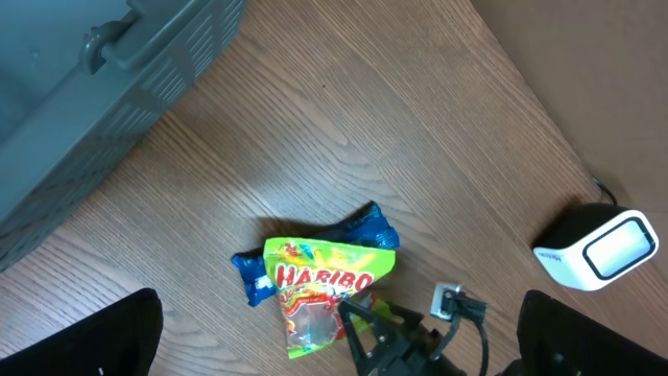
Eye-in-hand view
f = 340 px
What's the camera's distance to the spot at (22, 48)? A rough figure will do. Write numbers in words.
three hundred twenty-five millimetres
Please estimate how far the spot at (12, 103) lies from the spot at (600, 55). A rough figure will do. Write numbers in words.
six hundred thirty-one millimetres
At what distance from the camera does the spot at (31, 195) appear? A rough figure will do. Write numbers in words.
one hundred sixty-seven millimetres
From the viewpoint of this shot, is the spot at (559, 112) under 250 millimetres away? Answer yes or no.
no
The spot at (252, 157) and the spot at (22, 48): distance? A rough figure will do. Write numbers in words.
two hundred thirty-eight millimetres
Compute the depth of the spot at (12, 103) in camera coordinates. A rough figure will do. Write numbers in words.
three hundred twenty-seven millimetres
Where along the depth axis is the spot at (214, 111), counting from the camera? A rough figure will do. Write numbers in words.
three hundred seventy-seven millimetres
